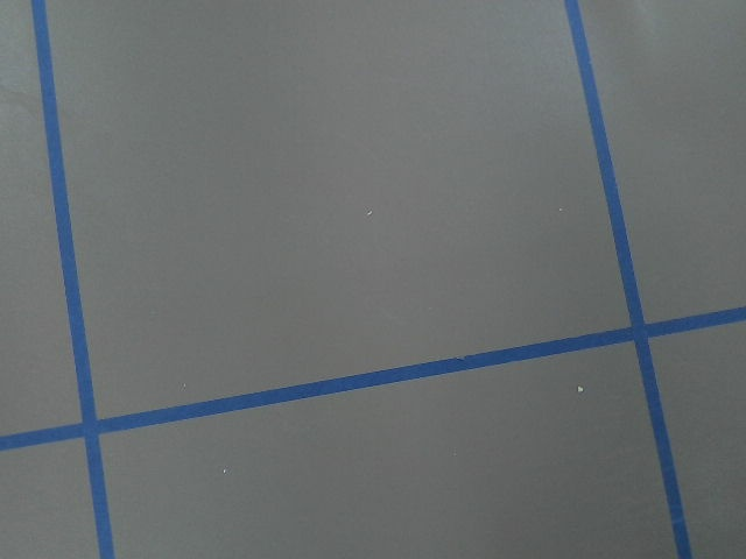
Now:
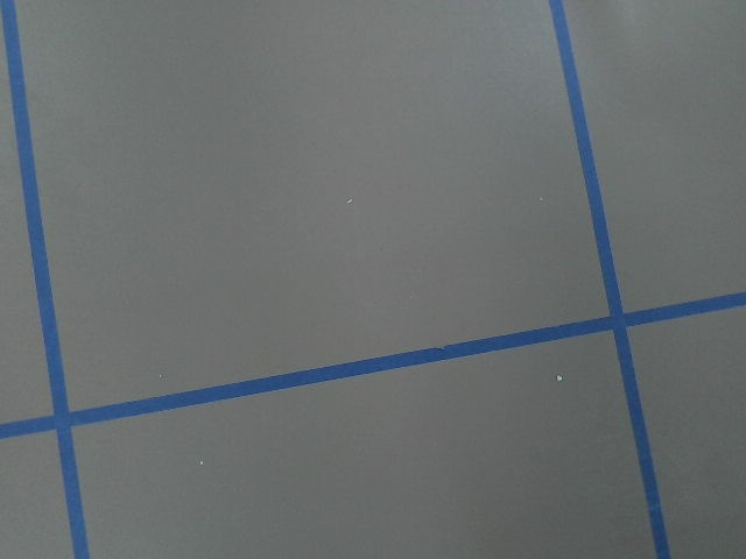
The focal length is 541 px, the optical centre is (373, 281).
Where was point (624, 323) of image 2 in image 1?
[645, 333]
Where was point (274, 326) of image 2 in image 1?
[296, 336]
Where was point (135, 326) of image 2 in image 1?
[161, 336]
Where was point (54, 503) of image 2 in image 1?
[81, 509]
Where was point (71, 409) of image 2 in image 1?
[99, 417]
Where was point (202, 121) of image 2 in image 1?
[226, 136]
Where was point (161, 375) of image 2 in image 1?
[186, 384]
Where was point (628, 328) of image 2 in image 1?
[650, 339]
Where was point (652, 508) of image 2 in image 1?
[675, 521]
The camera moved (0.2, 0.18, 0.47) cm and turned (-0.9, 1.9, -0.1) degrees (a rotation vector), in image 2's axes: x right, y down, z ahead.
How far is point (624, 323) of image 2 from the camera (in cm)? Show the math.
Same point in image 1: (645, 333)
Lens distortion: small
With the camera's turn undone = (645, 333) rotated by (0.9, -1.9, 0.1) degrees = (622, 324)
Disparity in x = 622 - 624 = -2 px, too small to triangulate
Depth by eye ≈ 40.3 cm
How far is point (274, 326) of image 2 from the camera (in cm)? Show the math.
Same point in image 1: (296, 336)
Lens distortion: small
With the camera's turn undone = (296, 336) rotated by (0.9, -1.9, 0.1) degrees = (278, 328)
Disparity in x = 278 - 274 = 4 px, too small to triangulate
Depth by eye ≈ 38.8 cm
